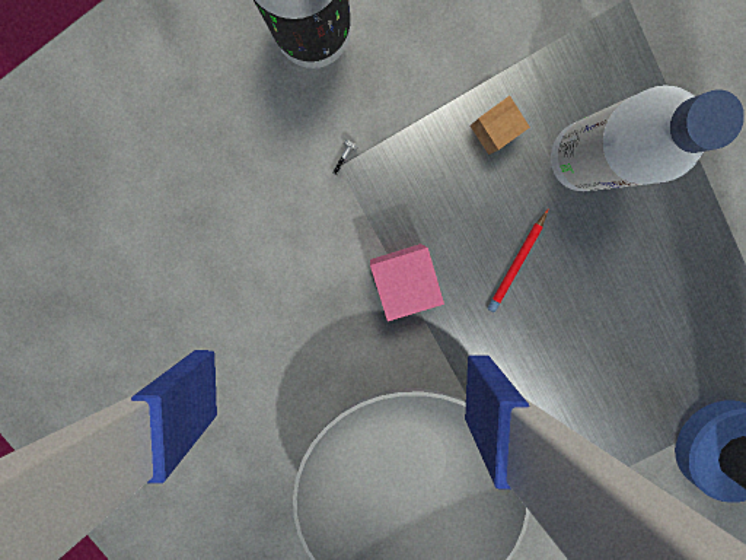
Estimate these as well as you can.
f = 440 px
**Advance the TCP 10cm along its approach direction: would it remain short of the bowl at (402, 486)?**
Yes

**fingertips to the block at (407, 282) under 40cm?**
Yes

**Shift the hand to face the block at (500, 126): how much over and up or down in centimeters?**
10.8cm right and 12.4cm up

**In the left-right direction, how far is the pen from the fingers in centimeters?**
13.3cm right

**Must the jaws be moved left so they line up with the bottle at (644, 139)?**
No

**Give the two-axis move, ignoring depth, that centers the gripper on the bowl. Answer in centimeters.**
3.7cm right and 19.2cm down

